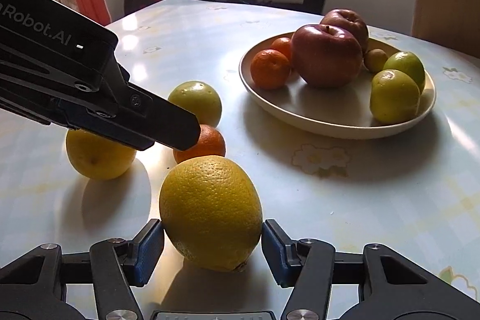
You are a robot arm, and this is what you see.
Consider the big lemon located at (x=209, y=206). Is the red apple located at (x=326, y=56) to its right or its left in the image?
Right

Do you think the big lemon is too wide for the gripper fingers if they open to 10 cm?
No

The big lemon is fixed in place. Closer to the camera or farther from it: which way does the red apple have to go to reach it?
Closer

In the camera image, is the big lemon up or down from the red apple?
Down

